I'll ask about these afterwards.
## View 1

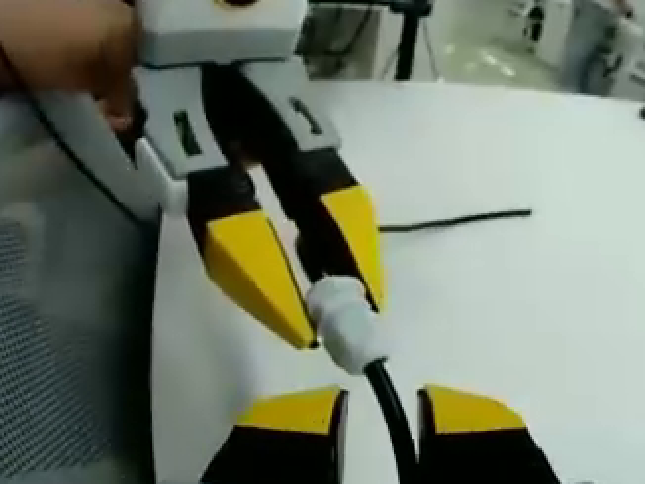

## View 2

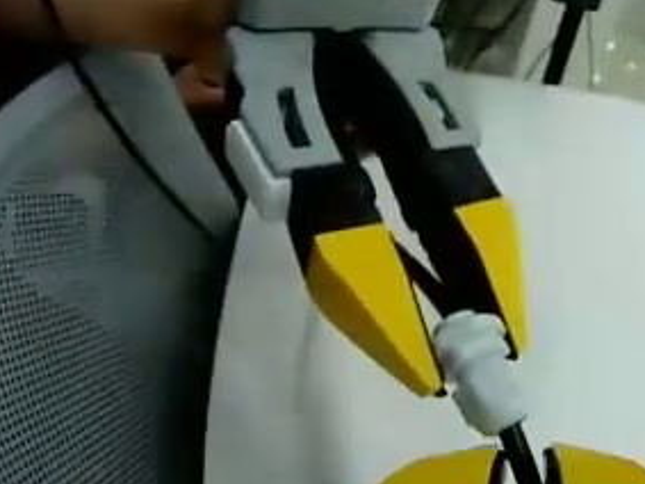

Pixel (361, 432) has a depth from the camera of 9.6 inches.
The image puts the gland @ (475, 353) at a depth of 4.6 inches.
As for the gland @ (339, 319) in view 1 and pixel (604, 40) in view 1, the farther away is pixel (604, 40) in view 1.
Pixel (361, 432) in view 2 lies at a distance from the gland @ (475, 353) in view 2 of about 5.9 inches.
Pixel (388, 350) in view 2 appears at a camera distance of 4.9 inches.
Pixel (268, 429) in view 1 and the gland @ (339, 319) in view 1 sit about 2.0 inches from each other.
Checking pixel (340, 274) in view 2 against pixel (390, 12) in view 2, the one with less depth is pixel (340, 274) in view 2.
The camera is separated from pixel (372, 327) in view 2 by 4.9 inches.
